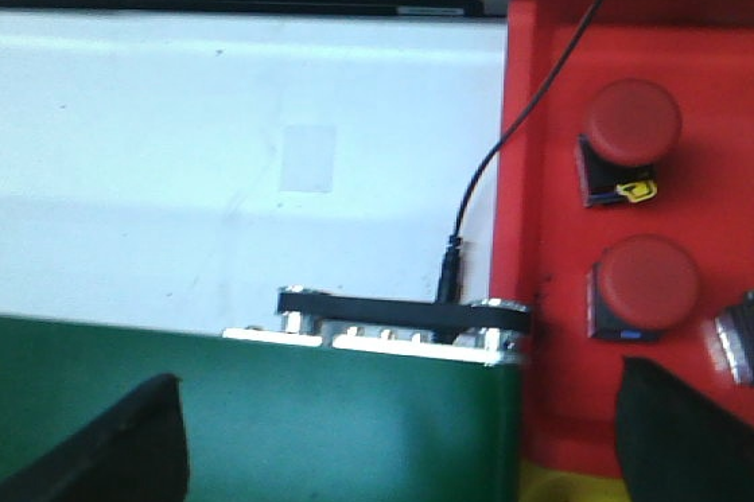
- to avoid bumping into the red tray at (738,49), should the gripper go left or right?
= left
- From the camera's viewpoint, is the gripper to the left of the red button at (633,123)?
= Yes.
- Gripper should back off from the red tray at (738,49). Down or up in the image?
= down
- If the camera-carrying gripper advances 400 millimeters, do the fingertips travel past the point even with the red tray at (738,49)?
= Yes.
